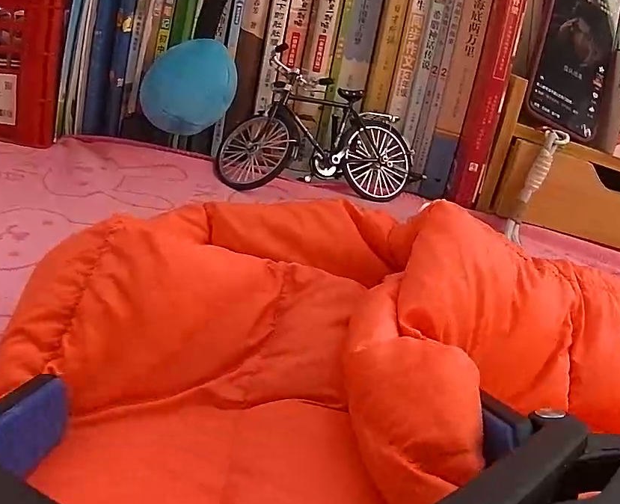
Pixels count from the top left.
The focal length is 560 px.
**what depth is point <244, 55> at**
436mm

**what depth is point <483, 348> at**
163mm

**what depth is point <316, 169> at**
439mm

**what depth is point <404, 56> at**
451mm

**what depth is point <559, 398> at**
163mm

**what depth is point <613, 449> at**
86mm

